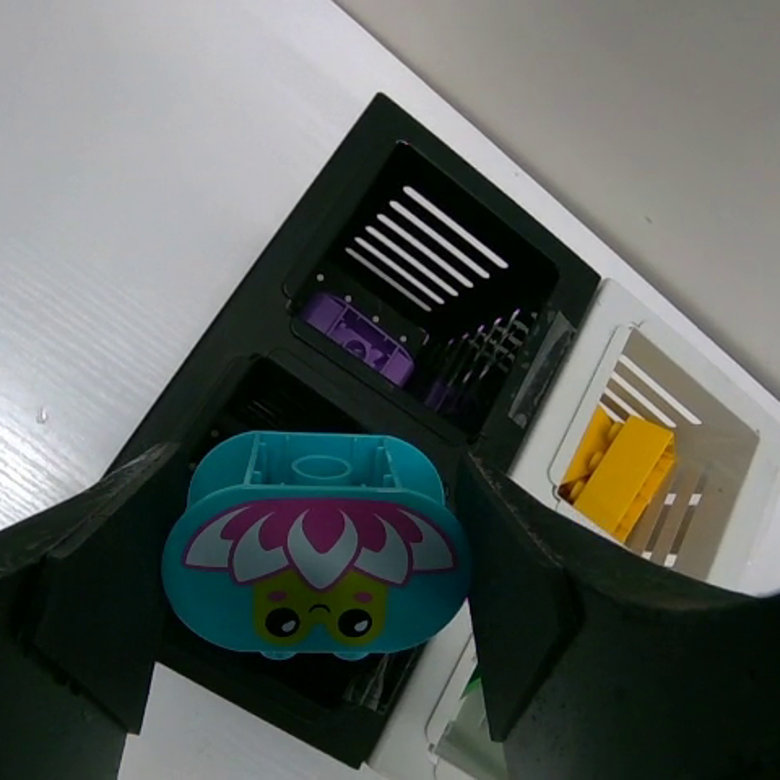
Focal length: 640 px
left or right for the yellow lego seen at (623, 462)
right

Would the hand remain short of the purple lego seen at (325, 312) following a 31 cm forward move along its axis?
no

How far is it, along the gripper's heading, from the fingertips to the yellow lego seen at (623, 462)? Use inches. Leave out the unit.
2.6

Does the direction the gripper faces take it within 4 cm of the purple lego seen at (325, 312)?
no

